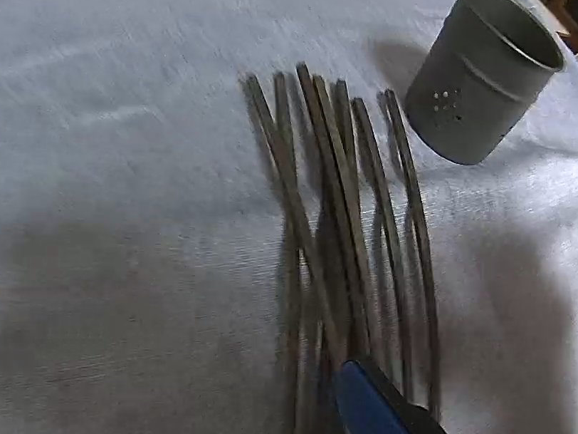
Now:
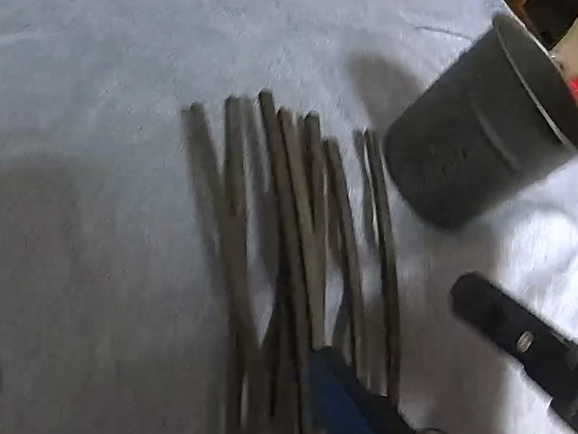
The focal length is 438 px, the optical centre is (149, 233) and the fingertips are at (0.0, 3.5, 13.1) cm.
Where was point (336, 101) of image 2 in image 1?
[362, 74]
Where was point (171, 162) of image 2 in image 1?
[236, 114]
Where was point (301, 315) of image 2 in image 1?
[342, 218]
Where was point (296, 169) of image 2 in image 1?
[330, 118]
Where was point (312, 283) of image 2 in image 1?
[349, 196]
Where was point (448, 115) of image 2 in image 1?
[442, 65]
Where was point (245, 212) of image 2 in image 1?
[293, 149]
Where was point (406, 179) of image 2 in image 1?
[422, 123]
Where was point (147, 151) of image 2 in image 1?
[218, 108]
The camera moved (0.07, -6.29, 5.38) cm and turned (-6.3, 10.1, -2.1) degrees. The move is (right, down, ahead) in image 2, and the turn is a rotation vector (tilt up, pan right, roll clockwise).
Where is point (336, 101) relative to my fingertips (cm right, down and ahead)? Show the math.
Same point in image 1: (362, 74)
Lens distortion: too large to triangulate
Depth ≈ 22.2 cm
Right of the camera ≈ 10.5 cm
Down from the camera ≈ -7.4 cm
Offset = (right, down, depth) − fingertips = (10.5, -7.4, 22.2) − (0.0, 3.5, 13.1) = (10.5, -10.9, 9.1) cm
Between the fingers? no
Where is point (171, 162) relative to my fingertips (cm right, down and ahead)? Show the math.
Same point in image 1: (236, 114)
Lens distortion: small
Without the rotation = (236, 114) rotated by (6.3, -10.1, 2.1) degrees = (165, 65)
Shift in y = 65 − 162 = -97 px
Pixels from centre = 65 − 233 = -168 px
Depth = (focal length × move down − pixels from centre × move ahead) ÷ shift = (438 × (-6.29) − (-168) × 5.38) ÷ (-97) = (-2755.02 − (-903.84)) ÷ (-97) = -1851.18 ÷ (-97) = 19.1 cm
Right of the camera = (x − centre x) × depth ÷ focal length = (171 − 149) × 19.1 ÷ 438 = 1.0 cm
Down from the camera = (y − centre y) × depth ÷ focal length = (162 − 233) × 19.1 ÷ 438 = -3.1 cm
Offset = (right, down, depth) − fingertips = (1.0, -3.1, 19.1) − (0.0, 3.5, 13.1) = (1.0, -6.6, 6.0) cm
Between the fingers? no
